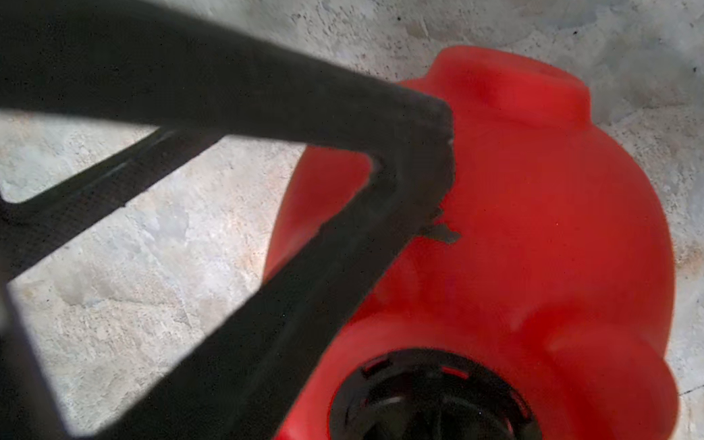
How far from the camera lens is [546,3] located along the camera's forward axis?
158 millimetres

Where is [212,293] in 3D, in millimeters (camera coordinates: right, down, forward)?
(-58, 29, 213)

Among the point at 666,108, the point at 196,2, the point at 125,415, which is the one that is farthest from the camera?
the point at 196,2

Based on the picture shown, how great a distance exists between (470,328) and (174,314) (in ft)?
0.566

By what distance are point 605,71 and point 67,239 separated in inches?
7.05

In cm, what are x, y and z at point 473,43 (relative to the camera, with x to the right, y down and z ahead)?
(4.8, -6.4, 16.7)

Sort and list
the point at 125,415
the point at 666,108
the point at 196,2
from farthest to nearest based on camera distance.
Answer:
the point at 196,2 → the point at 666,108 → the point at 125,415

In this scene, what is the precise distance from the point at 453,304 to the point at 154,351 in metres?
0.184

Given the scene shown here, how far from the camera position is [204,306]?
0.216 m

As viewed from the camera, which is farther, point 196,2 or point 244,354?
point 196,2

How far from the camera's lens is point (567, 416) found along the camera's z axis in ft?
0.263

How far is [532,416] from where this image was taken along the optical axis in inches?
3.19

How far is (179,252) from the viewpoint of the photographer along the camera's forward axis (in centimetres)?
21.4

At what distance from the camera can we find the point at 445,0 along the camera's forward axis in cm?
16.8

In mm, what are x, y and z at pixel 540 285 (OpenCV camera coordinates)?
(34, 11, 77)

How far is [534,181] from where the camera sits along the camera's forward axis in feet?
0.268

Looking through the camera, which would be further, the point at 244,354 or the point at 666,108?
the point at 666,108

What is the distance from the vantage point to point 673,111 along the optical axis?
15.3 cm

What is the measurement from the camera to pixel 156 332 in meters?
0.224

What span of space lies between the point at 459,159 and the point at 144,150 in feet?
0.303

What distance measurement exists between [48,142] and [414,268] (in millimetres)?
204
